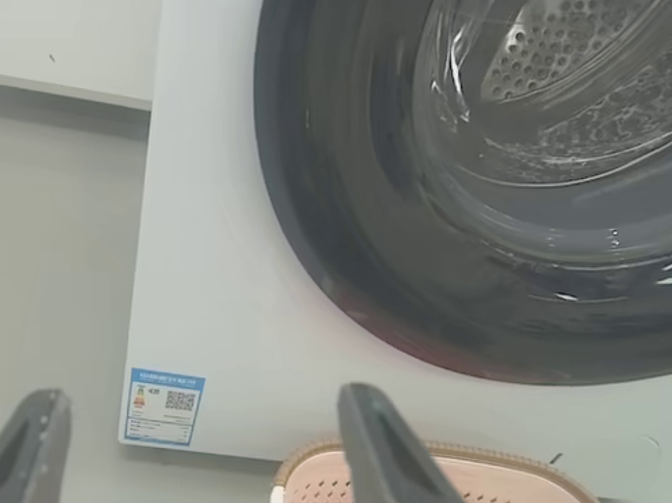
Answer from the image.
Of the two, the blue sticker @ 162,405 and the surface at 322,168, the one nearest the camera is the surface at 322,168.
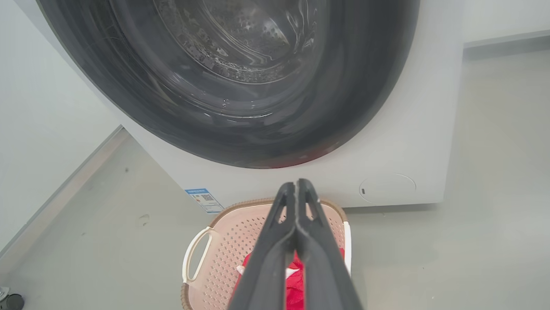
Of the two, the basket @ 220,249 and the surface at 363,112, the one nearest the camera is the surface at 363,112.
